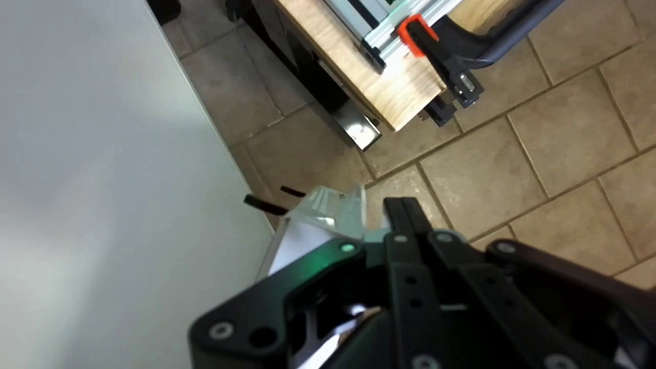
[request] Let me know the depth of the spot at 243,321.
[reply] About 8.9 cm.
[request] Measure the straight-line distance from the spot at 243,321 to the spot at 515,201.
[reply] About 122.4 cm.
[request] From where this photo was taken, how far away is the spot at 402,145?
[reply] About 114.6 cm.
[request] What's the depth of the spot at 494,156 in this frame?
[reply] About 115.4 cm.
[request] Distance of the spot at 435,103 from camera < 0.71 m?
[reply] Yes.
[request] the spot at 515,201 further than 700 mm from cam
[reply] Yes.
